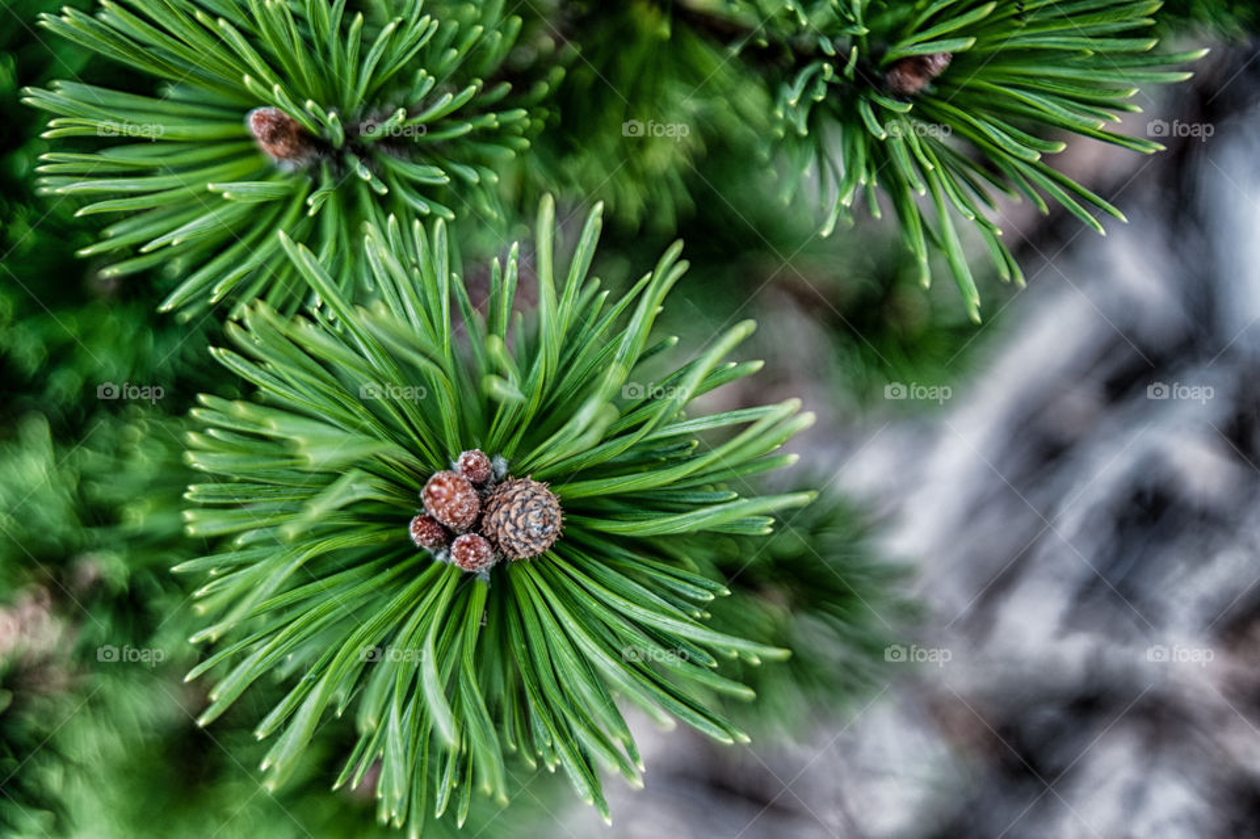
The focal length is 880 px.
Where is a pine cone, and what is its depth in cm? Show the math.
Pixel: (521, 517)
Opposite edges: (504, 481), (540, 553)
Span in the image = √((540 - 504)² + (553 - 481)²) = 80 px
Physical span ≈ 1.0 cm
Depth = focal length × physical span / span in the image = 880 × 1.0 / 80 = 11.0 cm
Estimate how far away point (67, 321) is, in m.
0.130
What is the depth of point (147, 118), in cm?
11.7
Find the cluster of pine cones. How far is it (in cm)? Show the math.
Pixel: (484, 515)
Opposite edges: (412, 519), (562, 521)
Span in the image = √((562 - 412)² + (521 - 519)²) = 150 px
Physical span ≈ 1.9 cm
Depth = focal length × physical span / span in the image = 880 × 1.9 / 150 = 11.1 cm
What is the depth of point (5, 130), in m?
0.126
